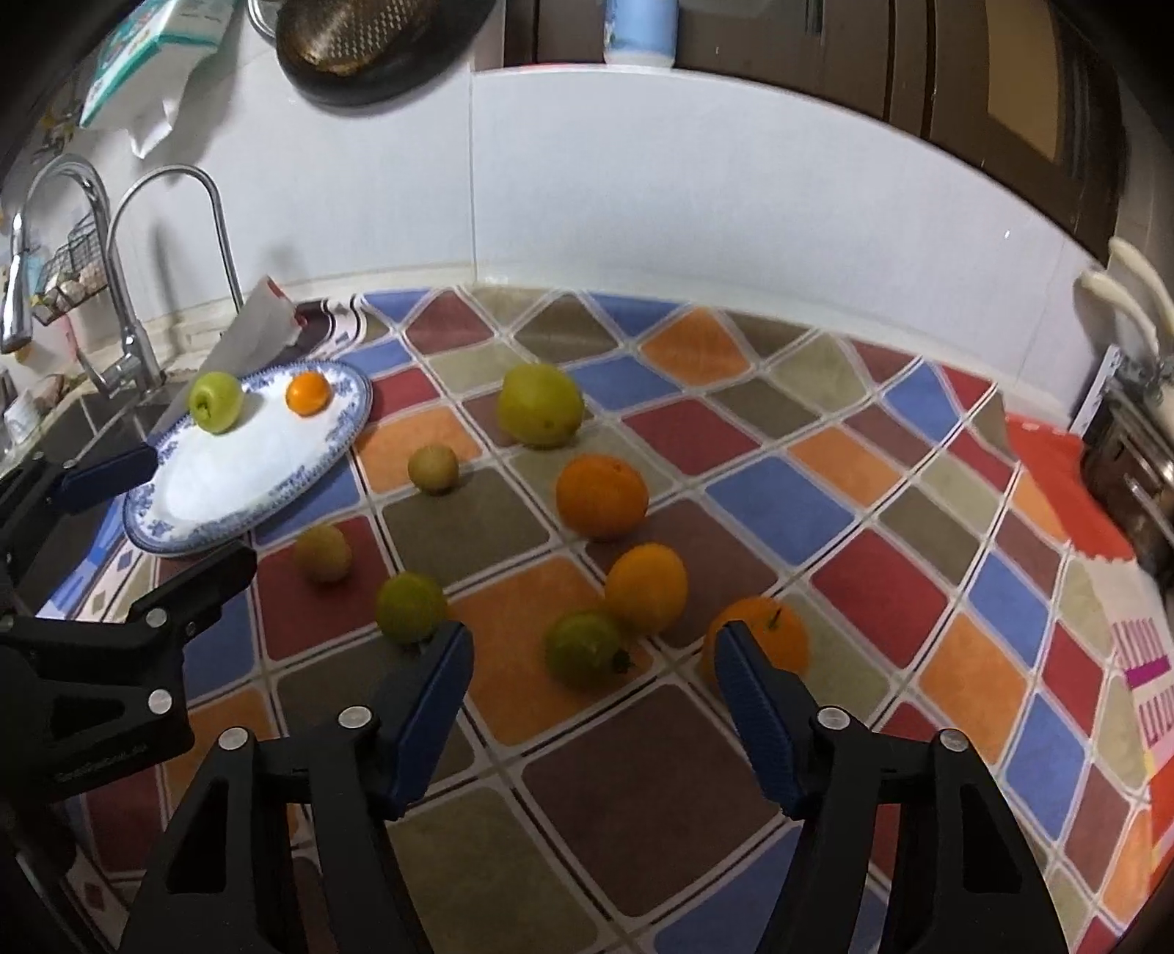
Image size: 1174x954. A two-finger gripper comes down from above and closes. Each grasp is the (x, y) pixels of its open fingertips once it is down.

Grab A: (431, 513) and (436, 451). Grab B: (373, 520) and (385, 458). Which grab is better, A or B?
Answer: A

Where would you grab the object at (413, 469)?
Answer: [[383, 486], [489, 468]]

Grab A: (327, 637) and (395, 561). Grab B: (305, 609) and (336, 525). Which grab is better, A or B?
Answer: B

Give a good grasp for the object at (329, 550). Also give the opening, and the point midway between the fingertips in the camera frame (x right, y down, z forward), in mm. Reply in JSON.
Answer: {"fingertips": [[287, 591], [367, 539]], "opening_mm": 49, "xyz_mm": [-126, 28, 187]}

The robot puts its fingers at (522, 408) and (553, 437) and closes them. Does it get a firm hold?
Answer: No

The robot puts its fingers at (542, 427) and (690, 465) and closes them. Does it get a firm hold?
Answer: No

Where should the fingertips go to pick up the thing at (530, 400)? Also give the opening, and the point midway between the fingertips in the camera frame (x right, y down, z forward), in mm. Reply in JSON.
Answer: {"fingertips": [[483, 409], [604, 439]], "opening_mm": 78, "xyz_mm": [-30, -47, 257]}

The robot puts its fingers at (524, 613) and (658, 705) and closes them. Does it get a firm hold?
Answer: Yes

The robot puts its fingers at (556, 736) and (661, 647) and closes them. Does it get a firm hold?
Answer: No

